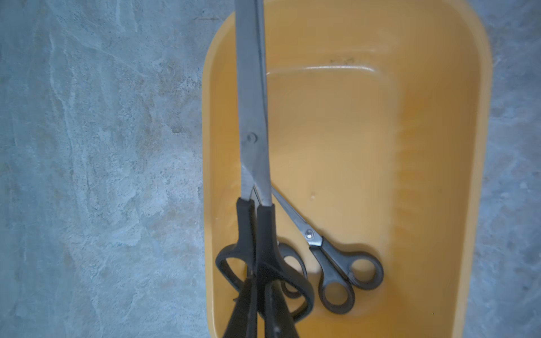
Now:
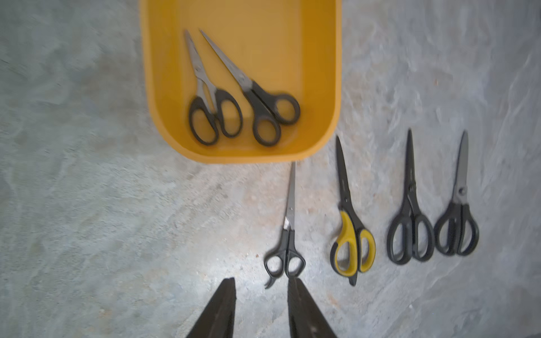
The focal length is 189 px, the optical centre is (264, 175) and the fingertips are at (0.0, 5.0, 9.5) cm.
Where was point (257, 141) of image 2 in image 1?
[324, 304]
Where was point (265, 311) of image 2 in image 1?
out of view
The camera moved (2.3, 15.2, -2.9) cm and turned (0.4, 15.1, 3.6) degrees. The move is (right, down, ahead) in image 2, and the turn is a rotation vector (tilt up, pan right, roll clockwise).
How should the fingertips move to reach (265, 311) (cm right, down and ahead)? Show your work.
Same point in image 1: out of view, so can't triangulate
Estimated depth ~ 24.2 cm
Right of the camera ~ 0.1 cm
Down from the camera ~ 16.3 cm
Offset = (right, down, depth) - fingertips = (0.1, 16.3, 24.2) - (0.0, 5.0, 9.5) = (0.1, 11.3, 14.7) cm
Is that point where the fingertips would close? no
